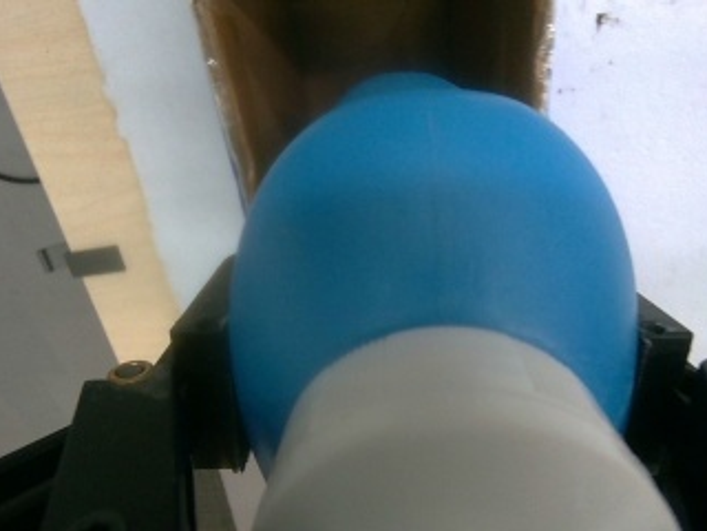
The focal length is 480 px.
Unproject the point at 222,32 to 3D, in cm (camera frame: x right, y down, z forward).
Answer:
(-4.0, -7.1, 14.5)

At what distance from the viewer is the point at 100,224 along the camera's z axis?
364 millimetres

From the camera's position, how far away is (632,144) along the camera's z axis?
0.301 m

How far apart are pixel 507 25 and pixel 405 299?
0.137m

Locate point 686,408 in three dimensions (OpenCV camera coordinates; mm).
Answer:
(52, 22, 73)

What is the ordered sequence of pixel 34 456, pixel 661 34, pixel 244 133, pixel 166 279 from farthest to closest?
pixel 166 279 > pixel 661 34 > pixel 244 133 > pixel 34 456

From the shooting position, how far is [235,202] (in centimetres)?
33.8

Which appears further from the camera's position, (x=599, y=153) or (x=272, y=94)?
(x=599, y=153)

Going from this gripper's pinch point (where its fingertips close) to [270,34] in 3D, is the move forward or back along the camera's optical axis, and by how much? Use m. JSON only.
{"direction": "forward", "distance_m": 0.101}

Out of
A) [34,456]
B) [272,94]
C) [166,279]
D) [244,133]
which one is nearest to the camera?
[34,456]

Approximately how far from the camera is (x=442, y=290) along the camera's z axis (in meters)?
0.065

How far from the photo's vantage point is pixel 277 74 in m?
0.217

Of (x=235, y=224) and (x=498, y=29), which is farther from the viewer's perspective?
(x=235, y=224)

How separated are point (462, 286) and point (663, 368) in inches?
1.54

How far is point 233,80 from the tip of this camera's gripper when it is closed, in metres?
0.090

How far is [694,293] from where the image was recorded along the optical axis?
340 millimetres

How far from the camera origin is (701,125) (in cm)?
29.5

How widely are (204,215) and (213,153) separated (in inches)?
1.78

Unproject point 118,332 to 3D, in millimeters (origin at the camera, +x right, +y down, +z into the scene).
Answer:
(-197, 56, 402)

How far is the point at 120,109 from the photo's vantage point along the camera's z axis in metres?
0.318

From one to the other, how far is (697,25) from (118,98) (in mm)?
357

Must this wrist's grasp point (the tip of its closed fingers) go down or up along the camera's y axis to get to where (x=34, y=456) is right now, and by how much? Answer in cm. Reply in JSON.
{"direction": "down", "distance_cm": 1.9}

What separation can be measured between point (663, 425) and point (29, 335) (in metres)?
1.467

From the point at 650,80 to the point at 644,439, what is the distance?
0.926 feet

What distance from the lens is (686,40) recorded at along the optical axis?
0.277 metres

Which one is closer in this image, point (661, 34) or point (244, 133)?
point (244, 133)

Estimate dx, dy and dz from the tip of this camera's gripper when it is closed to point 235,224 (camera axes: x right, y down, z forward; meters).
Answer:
(-0.095, -0.037, 0.231)
